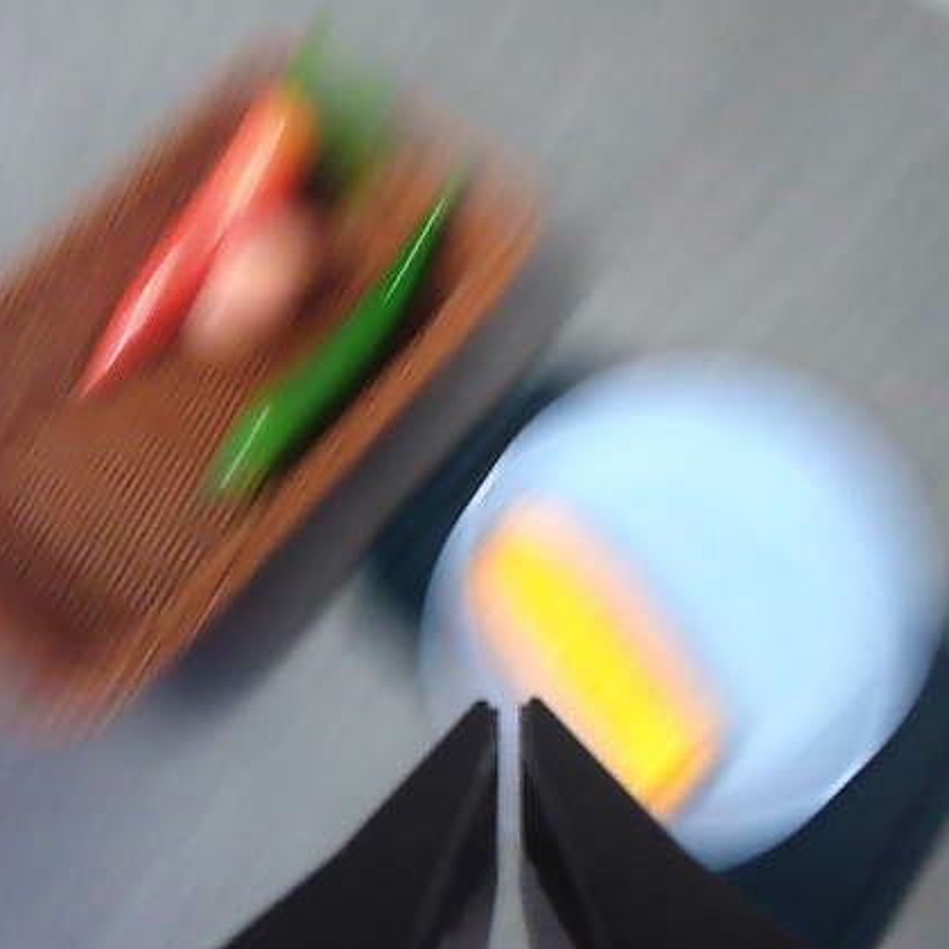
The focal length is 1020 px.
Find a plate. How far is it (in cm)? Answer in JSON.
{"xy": [825, 559], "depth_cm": 47.3}
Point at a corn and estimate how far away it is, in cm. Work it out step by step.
Location: (597, 654)
Opposite edges: (487, 536), (699, 778)
Span in pixels = sqrt((699 - 487)^2 + (778 - 536)^2) = 322 px
Actual span: about 13.6 cm
Depth = focal length * actual span / span in pixels = 1020 * 13.6 / 322 = 43.1 cm
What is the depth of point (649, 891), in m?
0.078
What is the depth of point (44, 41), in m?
0.672
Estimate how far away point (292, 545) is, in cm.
49.0
